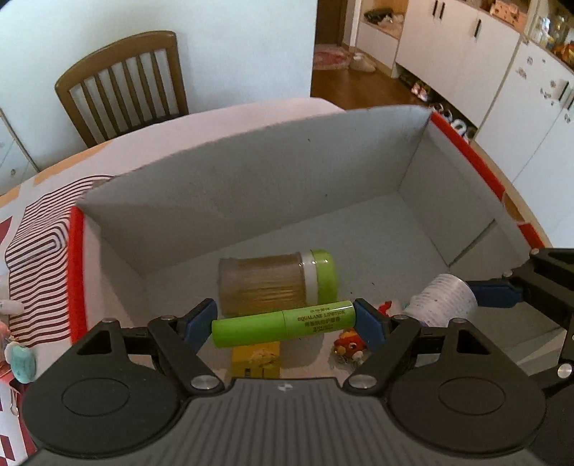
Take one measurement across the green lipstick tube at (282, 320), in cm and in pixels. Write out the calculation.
Real size ≈ 1.5 cm
Edge pixels: (281, 310), (285, 339)
Size in the image = sqrt((285 - 281)^2 + (339 - 310)^2) = 29 px
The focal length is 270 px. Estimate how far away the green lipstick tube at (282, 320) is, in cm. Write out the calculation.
Distance from the camera = focal length * real size / size in the image = 270 * 1.5 / 29 = 14.0 cm
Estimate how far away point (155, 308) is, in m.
0.200
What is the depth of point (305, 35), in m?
0.829
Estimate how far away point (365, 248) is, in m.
0.233
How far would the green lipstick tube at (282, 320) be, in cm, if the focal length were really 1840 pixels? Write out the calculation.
Distance from the camera = focal length * real size / size in the image = 1840 * 1.5 / 29 = 95.2 cm
